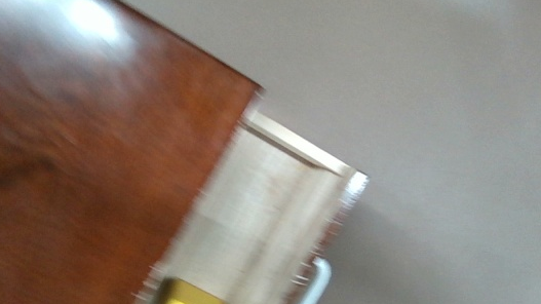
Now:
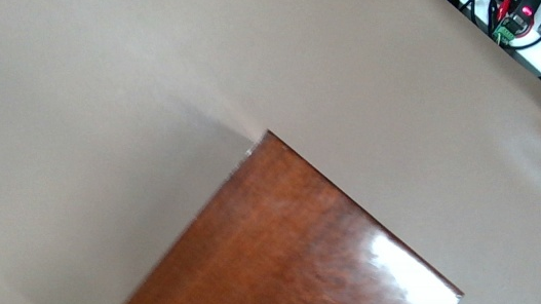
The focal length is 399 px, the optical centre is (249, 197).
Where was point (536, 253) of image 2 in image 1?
[423, 75]
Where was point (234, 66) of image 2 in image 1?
out of view
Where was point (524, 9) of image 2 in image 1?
out of view
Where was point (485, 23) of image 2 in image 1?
out of view
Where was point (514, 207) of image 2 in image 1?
[389, 20]
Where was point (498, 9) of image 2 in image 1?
out of view
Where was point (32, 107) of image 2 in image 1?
out of view
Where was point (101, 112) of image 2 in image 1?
out of view
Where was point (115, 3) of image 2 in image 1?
out of view
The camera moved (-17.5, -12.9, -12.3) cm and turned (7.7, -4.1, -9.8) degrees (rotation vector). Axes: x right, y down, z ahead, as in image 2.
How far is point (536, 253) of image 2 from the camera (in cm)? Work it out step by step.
Match in image 1: (423, 75)
Lens distortion: small
Without the rotation = (423, 75) rotated by (-7.7, 4.1, 9.8) degrees = (467, 162)
Disparity in y = 162 - 253 = -91 px
Pixels from centre = 162 - 197 = -35 px
Depth = (focal length · move down - pixels from centre · move ahead) / disparity = (399 · (-12.9) - (-35) · (-12.3)) / (-91) = (-5147.1 - 430.5) / (-91) = -5577.6 / (-91) = 61.3 cm
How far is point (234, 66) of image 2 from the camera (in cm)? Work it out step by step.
Match in image 1: out of view, so can't triangulate
Depth by eye ≈ 59.3 cm
